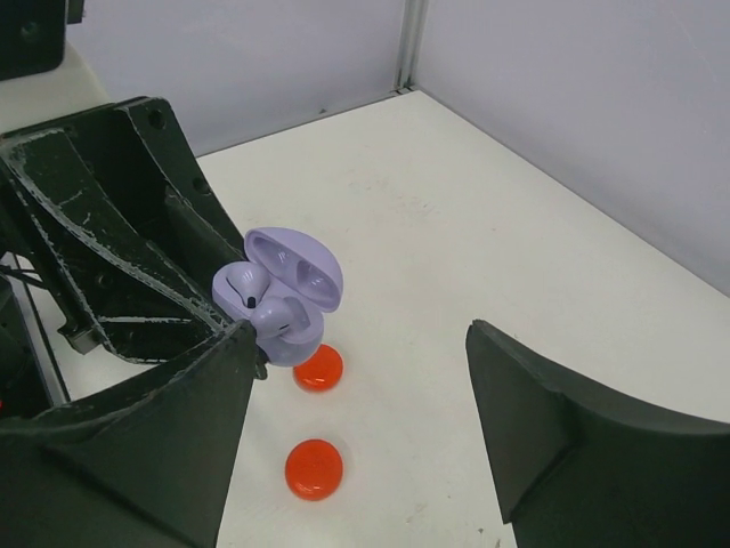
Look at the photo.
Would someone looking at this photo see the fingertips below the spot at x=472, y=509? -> No
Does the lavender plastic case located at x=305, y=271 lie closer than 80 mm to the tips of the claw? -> Yes
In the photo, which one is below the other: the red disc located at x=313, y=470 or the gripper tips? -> The red disc located at x=313, y=470
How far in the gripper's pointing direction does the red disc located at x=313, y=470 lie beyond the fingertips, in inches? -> 1.1 in
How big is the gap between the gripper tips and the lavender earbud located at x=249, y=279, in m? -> 0.050 m
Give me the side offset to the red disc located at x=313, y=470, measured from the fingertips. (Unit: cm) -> 4.3 cm to the left
